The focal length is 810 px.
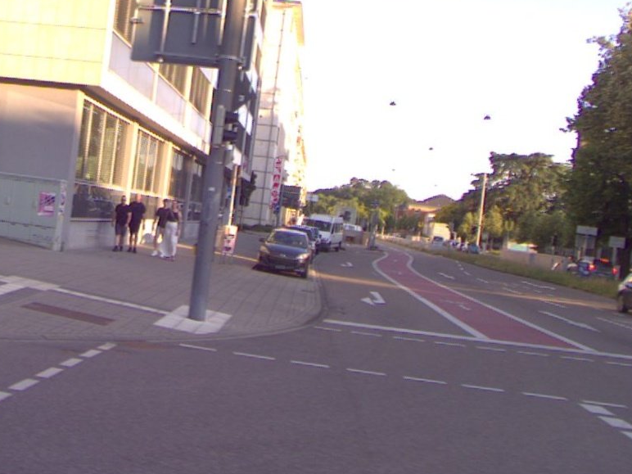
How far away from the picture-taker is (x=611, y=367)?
14.9 meters

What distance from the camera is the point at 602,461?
7.51 m

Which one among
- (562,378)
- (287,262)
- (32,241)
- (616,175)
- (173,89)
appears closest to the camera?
(562,378)

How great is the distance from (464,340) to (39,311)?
859cm

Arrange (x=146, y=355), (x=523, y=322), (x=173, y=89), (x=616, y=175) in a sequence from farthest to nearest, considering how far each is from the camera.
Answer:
(x=616, y=175) > (x=173, y=89) > (x=523, y=322) > (x=146, y=355)

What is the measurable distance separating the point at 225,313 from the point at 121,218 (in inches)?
416

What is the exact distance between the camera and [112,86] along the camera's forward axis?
2086cm

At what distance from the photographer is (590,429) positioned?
29.8ft

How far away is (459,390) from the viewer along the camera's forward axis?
34.3 feet

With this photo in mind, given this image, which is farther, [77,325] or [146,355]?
[77,325]

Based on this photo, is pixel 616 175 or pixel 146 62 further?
pixel 616 175

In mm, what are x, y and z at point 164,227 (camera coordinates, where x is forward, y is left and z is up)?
(24245, 4604, 300)

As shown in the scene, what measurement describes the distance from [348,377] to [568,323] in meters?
14.9

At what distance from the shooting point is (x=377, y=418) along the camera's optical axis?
780 centimetres

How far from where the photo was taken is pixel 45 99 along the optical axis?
2015 cm

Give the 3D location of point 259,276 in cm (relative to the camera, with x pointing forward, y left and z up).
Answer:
(2532, 181, -118)

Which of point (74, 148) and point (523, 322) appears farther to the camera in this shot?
point (523, 322)

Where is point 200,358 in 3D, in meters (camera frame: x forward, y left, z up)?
(9.82, 1.42, -1.44)

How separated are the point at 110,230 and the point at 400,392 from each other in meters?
18.1

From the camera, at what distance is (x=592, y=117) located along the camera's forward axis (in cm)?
6336

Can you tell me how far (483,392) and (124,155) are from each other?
18.9 metres

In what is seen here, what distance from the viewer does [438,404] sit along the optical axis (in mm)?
9195

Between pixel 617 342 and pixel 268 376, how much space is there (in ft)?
42.1
